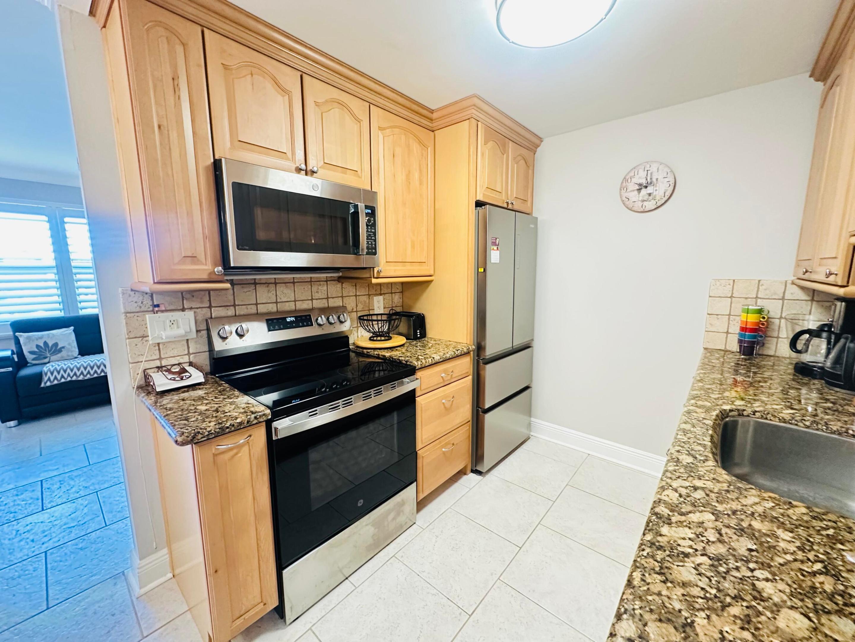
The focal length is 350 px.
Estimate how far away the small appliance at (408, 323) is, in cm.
251.0
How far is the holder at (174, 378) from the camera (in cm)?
147.4
